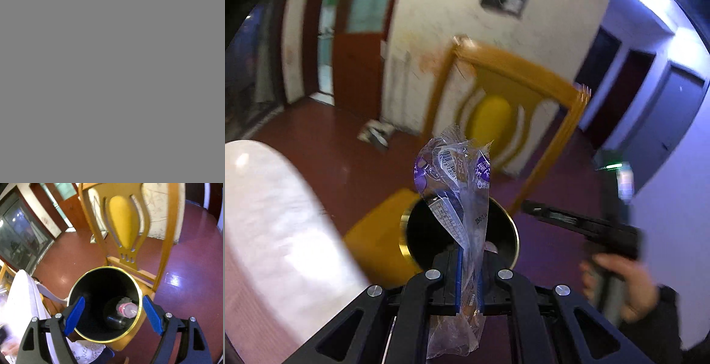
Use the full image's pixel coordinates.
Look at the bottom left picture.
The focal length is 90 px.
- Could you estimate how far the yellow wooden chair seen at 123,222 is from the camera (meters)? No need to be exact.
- 0.31m
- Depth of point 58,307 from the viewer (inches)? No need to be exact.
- 43in
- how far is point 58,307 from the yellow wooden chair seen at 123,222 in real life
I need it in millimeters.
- 1296mm
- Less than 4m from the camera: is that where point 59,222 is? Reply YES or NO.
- YES
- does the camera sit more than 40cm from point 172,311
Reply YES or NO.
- YES
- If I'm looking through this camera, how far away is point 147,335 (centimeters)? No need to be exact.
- 67cm
